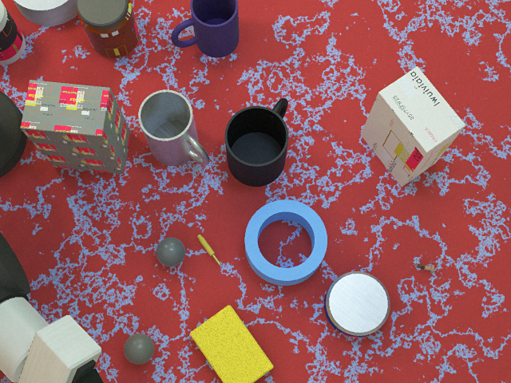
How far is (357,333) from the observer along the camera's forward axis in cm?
98.5

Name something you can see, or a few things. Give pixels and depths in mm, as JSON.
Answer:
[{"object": "can", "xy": [357, 304], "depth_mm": 993}]

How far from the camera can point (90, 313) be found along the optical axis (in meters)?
1.023

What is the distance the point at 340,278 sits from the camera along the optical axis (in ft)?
3.289

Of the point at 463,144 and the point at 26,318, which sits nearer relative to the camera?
the point at 26,318

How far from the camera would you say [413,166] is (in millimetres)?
982

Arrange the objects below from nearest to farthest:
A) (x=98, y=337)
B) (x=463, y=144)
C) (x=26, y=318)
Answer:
1. (x=26, y=318)
2. (x=98, y=337)
3. (x=463, y=144)

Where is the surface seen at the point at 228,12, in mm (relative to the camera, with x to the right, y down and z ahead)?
(-39, -261, 1102)

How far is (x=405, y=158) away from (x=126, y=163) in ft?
1.277

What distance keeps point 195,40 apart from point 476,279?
52.1 cm

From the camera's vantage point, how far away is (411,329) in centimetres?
102.0

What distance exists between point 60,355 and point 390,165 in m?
0.515

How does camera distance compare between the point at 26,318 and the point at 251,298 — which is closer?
the point at 26,318

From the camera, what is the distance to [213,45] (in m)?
1.082

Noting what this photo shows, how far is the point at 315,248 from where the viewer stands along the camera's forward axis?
3.277 feet

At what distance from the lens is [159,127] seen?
1088 mm

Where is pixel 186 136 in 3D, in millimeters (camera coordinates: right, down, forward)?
(-90, -72, 987)

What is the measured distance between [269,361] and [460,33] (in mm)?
562
